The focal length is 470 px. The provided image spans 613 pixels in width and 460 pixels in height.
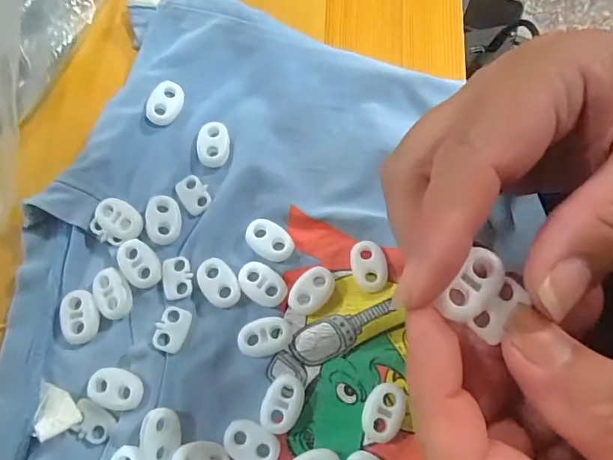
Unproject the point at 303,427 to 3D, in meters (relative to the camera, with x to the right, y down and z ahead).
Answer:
(-0.001, 0.079, 0.187)

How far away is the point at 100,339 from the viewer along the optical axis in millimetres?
197

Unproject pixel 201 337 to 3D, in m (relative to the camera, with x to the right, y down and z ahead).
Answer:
(-0.044, 0.045, 0.195)

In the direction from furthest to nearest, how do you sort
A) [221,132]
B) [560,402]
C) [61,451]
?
[221,132]
[61,451]
[560,402]

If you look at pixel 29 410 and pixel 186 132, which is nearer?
pixel 29 410

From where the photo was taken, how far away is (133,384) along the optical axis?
18.7 centimetres

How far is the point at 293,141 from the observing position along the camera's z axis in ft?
0.73

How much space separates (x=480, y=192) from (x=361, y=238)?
9.2 cm

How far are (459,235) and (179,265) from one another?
12.7 centimetres

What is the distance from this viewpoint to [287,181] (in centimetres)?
21.5

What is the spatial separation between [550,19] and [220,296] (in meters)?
0.97

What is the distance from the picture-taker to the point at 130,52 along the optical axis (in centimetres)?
24.5

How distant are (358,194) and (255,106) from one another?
6.8 centimetres

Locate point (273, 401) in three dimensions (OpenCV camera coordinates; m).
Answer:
(-0.013, 0.068, 0.184)

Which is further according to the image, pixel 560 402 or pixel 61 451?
pixel 61 451

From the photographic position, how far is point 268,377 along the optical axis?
191 millimetres

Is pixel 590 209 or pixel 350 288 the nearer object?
pixel 590 209

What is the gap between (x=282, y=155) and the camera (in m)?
0.22

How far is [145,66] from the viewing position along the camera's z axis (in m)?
0.23

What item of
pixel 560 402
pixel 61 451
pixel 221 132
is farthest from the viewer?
pixel 221 132

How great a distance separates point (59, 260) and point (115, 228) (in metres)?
0.03

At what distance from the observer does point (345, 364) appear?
19.3cm

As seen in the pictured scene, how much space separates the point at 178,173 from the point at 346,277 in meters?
0.09
